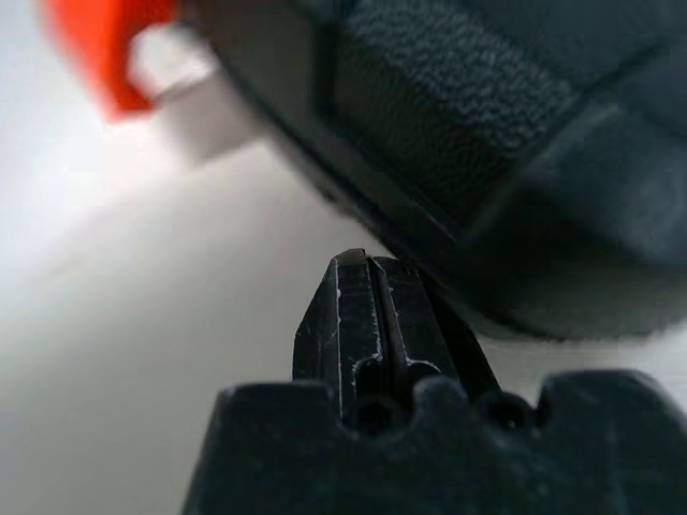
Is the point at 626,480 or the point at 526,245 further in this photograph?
the point at 526,245

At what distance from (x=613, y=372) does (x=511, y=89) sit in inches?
1.97

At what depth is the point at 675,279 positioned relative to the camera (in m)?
0.08

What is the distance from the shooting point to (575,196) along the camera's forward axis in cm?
7.1

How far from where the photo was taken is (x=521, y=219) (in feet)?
0.25

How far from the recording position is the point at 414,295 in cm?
7.7

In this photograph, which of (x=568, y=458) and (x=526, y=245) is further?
(x=526, y=245)

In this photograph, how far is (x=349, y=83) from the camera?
0.264 feet

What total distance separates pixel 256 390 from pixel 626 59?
7.8 centimetres

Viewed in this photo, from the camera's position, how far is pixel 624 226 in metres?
0.07

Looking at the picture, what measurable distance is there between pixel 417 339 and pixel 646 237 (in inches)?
1.71

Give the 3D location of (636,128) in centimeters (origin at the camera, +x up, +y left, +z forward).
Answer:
(2.1, -4.8, 6.8)

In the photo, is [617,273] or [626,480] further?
[617,273]

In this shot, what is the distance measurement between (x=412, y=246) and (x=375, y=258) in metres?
0.01

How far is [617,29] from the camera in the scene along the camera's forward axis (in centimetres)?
7.0

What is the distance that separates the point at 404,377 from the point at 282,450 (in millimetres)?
22

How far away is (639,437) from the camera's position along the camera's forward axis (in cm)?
5.5

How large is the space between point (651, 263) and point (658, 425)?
30mm

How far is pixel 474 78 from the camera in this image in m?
0.07

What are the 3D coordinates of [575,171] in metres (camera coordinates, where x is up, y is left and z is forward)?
(0.014, -0.040, 0.070)

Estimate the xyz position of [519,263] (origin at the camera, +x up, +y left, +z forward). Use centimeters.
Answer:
(-0.1, -3.5, 8.2)
